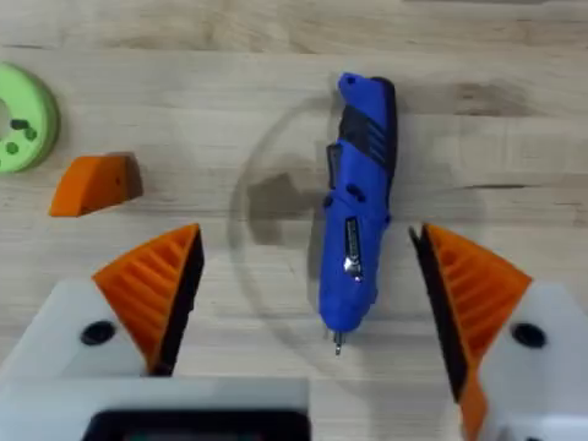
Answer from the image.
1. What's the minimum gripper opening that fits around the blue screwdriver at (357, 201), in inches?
around 2.0 inches
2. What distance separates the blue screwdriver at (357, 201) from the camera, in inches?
around 13.5 inches
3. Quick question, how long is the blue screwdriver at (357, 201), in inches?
around 7.8 inches
